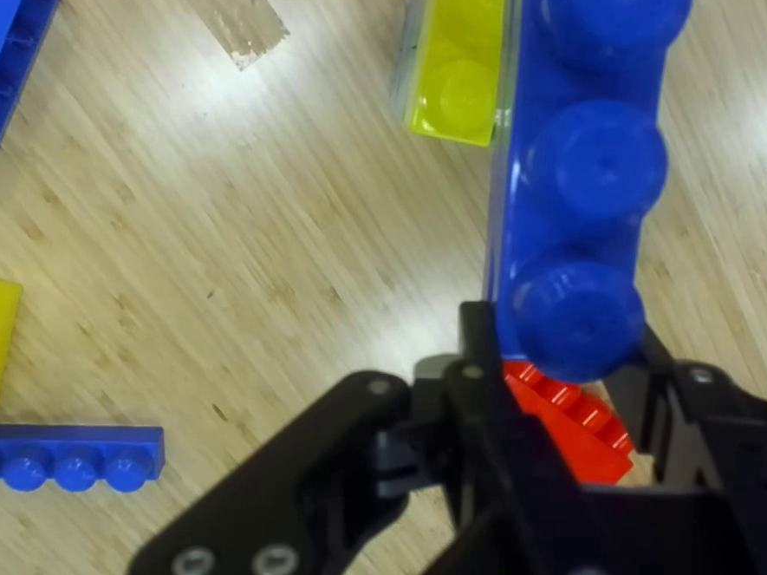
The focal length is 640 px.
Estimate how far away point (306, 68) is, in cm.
38.5
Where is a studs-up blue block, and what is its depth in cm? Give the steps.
Location: (20, 454)
Edge pixels: (57, 426), (57, 482)
Size in pixels = 482 - 426 = 56 px
Actual size ≈ 3.9 cm
Depth = focal length × actual size / size in pixels = 640 × 3.9 / 56 = 44.6 cm
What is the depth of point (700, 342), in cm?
47.9
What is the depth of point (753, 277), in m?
0.465
